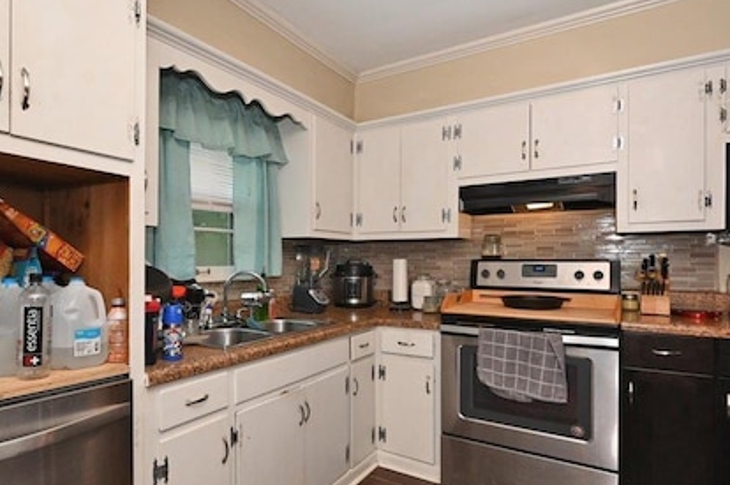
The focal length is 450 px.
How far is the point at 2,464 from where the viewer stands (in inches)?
37.2

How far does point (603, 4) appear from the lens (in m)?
2.90

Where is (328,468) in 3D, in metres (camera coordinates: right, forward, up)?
(-0.20, 2.25, -1.15)

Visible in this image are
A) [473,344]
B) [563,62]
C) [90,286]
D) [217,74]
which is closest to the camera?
[90,286]

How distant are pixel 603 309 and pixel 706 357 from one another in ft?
1.57

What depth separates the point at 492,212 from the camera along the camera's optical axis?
303 centimetres

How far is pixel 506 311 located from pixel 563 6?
5.91 ft

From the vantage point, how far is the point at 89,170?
1.24 meters

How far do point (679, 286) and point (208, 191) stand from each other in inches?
105

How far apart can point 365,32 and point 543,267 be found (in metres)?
1.82

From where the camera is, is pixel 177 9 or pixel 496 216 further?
pixel 496 216

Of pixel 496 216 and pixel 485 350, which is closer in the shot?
pixel 485 350

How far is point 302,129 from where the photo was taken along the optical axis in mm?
2850

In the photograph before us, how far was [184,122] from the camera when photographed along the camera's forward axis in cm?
213

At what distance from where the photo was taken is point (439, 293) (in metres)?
3.24

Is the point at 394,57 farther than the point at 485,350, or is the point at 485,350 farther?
the point at 394,57

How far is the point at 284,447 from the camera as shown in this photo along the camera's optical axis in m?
1.93

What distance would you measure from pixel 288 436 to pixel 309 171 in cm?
158

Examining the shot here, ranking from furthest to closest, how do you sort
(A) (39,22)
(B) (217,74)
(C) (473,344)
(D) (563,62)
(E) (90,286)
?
(D) (563,62) > (C) (473,344) > (B) (217,74) > (E) (90,286) > (A) (39,22)

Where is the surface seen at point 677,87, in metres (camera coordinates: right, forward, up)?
(1.54, 2.58, 0.77)

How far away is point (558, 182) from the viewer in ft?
8.96

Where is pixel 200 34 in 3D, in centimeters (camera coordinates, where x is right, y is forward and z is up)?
(-85, 227, 105)

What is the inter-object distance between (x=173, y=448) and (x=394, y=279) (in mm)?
2050
